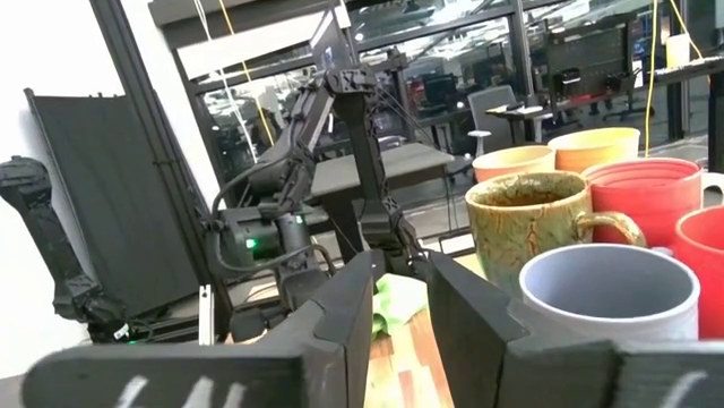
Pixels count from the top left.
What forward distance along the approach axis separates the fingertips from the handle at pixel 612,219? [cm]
14.4 centimetres from the fingertips.
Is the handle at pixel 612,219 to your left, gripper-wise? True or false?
false
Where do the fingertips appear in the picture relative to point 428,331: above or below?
In the picture, the fingertips are above point 428,331.
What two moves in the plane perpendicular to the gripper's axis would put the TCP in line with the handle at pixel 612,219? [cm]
To center the handle at pixel 612,219 on the tool axis, the gripper moves 16.3 centimetres to the right and 4.6 centimetres down.
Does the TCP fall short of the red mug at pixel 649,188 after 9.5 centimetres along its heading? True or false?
true
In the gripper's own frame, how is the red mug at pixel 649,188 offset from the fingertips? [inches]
It's 8.3 inches to the right, 1.3 inches down and 7.0 inches forward.
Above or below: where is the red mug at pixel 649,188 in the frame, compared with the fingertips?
In the frame, the red mug at pixel 649,188 is above the fingertips.
